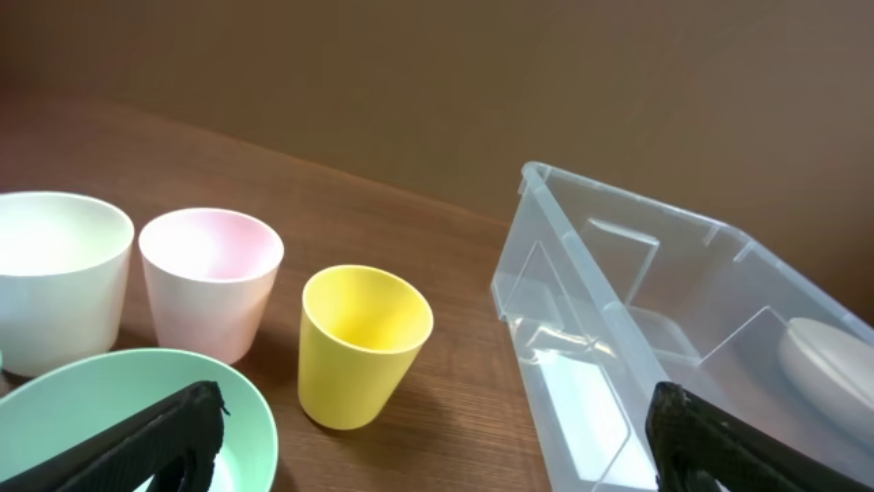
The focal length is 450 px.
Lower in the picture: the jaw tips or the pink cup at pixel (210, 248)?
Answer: In the picture, the jaw tips appear lower than the pink cup at pixel (210, 248).
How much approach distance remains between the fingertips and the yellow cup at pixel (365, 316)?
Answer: 17.9 centimeters from the fingertips.
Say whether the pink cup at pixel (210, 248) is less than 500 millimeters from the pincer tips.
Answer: Yes
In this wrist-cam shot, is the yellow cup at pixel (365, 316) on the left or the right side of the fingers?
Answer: left
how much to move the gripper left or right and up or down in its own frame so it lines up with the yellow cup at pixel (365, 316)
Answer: Go 4.9 centimeters left and 10.3 centimeters down.
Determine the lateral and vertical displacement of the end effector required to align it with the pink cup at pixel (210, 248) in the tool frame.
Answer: It's 15.0 centimeters left and 5.7 centimeters down.
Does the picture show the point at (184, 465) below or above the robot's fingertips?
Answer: The point at (184, 465) appears below the robot's fingertips in the picture.
